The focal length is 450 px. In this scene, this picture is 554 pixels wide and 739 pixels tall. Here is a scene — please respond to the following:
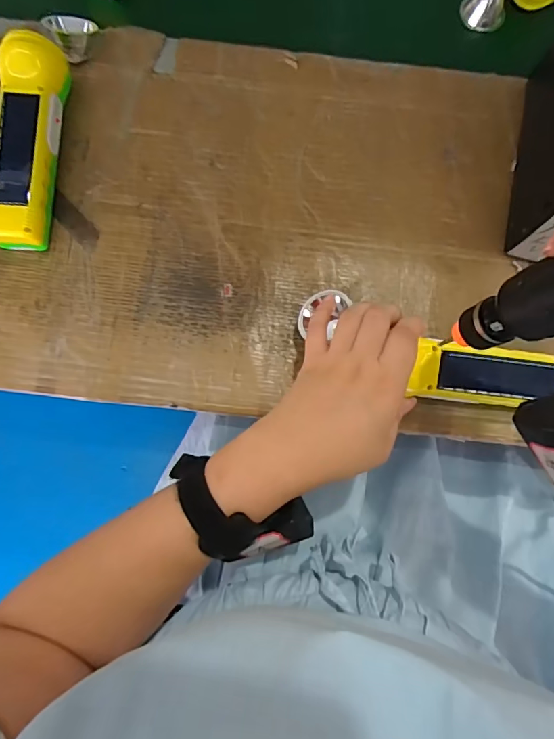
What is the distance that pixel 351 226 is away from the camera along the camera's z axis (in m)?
0.38

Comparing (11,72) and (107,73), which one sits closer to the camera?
(11,72)

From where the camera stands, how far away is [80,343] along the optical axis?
349 millimetres

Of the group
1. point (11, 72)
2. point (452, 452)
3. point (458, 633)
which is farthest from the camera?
point (452, 452)

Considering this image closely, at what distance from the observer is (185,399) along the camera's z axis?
34.6 centimetres

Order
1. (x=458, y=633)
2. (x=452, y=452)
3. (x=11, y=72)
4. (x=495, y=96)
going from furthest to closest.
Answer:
(x=452, y=452), (x=495, y=96), (x=11, y=72), (x=458, y=633)

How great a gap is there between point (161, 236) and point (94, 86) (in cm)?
15.9

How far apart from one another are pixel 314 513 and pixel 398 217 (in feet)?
0.85

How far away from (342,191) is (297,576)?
0.31m

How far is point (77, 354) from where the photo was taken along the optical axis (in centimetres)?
34.5

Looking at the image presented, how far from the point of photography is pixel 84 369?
343mm

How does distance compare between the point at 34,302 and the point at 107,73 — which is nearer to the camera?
the point at 34,302

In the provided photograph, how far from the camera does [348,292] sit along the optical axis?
36.7 cm

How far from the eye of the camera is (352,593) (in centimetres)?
29.3

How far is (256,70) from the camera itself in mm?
402

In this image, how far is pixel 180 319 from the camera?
358 mm

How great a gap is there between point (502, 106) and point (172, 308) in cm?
34.4

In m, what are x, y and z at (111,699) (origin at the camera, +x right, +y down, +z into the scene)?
(-0.060, 0.120, 0.164)

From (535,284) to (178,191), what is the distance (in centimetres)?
28.9

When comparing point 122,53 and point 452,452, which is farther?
point 452,452

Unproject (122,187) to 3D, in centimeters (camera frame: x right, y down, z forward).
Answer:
(-13.3, -15.6, 37.8)

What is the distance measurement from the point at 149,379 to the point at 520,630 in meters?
0.38

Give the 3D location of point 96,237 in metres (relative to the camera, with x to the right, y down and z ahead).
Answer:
(-0.151, -0.111, 0.369)
